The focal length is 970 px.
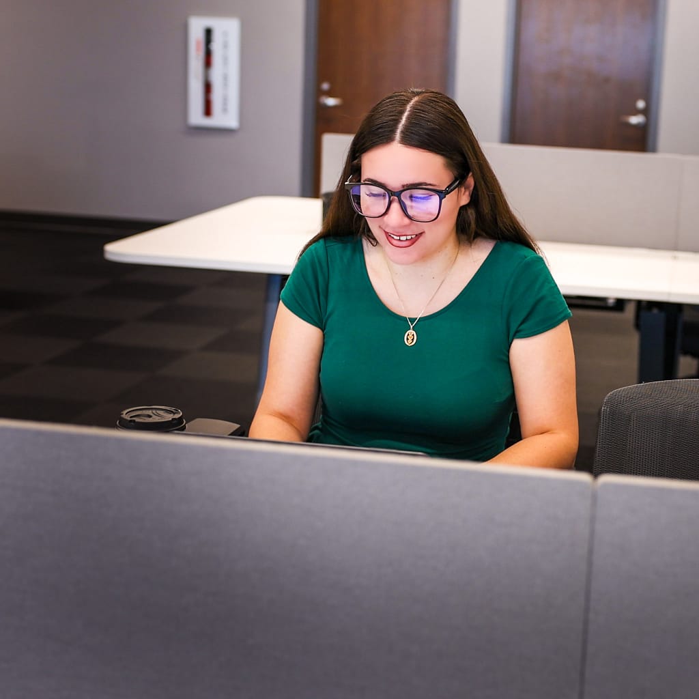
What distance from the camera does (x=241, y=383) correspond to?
3.92m

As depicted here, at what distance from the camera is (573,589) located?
0.63 m

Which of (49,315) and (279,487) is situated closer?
(279,487)

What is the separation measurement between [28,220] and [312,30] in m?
2.66

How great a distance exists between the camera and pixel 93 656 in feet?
2.31

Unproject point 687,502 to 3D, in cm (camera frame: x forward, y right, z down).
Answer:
(60, 21, 9)

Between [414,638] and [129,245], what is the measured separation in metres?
2.19

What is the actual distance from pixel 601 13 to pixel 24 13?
413 centimetres

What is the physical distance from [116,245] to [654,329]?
150 cm

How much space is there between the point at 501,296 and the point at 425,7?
18.4ft

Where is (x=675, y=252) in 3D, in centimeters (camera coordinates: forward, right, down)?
(302, 102, -30)

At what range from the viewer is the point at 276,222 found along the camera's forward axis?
10.5ft

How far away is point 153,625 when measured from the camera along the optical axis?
27.1 inches

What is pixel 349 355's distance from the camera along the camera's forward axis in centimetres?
146

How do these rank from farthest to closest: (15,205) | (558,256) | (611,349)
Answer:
(15,205) > (611,349) > (558,256)

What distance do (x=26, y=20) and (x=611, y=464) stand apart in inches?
273

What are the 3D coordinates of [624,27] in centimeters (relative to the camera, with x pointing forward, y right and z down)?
(637, 181, -211)

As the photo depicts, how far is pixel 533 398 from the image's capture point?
4.69 feet

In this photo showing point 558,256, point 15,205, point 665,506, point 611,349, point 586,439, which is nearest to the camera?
point 665,506

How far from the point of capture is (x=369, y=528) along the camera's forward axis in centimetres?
65

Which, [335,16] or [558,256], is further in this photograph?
[335,16]

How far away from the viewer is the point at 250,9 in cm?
680

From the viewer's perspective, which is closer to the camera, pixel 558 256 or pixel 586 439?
pixel 558 256
